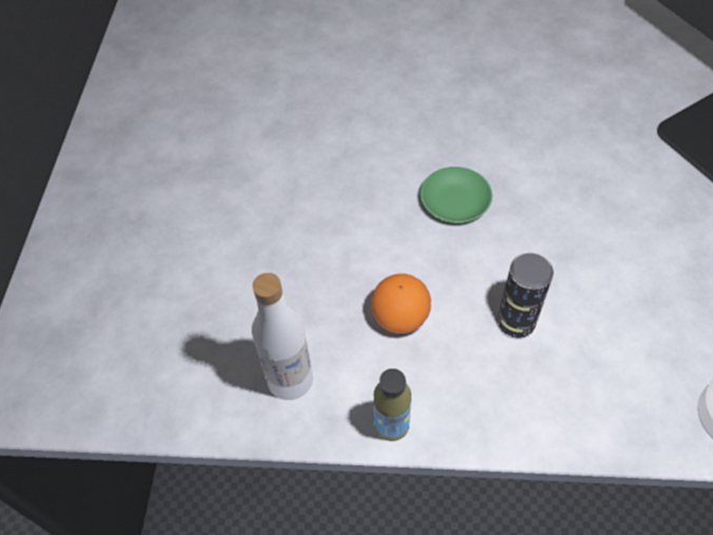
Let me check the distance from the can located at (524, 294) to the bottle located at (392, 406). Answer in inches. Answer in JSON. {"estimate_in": 8}
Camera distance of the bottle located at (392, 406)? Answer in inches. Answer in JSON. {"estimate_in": 33}
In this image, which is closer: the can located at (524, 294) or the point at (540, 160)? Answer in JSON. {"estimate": "can located at (524, 294)"}
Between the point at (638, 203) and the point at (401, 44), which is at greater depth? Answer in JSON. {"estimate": "point at (401, 44)"}
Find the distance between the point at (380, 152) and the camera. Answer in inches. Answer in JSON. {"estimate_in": 47}
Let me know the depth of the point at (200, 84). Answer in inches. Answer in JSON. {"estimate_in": 51}
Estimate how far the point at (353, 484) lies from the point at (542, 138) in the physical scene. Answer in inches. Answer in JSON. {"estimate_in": 36}
